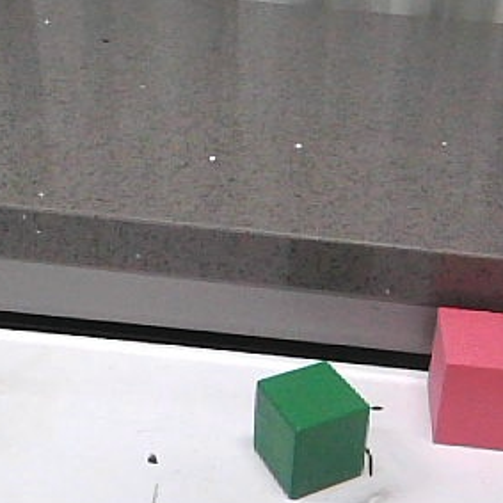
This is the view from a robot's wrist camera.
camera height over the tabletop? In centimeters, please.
36.5 centimeters

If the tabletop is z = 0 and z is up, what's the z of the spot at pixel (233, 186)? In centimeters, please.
9.4 centimeters

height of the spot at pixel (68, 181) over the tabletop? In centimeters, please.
9.4 centimeters

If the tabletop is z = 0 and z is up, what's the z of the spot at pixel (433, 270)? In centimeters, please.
8.0 centimeters

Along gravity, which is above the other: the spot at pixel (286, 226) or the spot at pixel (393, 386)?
the spot at pixel (286, 226)

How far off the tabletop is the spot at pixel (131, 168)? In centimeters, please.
9.4 centimeters

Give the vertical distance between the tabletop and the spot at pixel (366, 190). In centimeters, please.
9.4 centimeters

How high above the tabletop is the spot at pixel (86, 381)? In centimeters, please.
0.0 centimeters

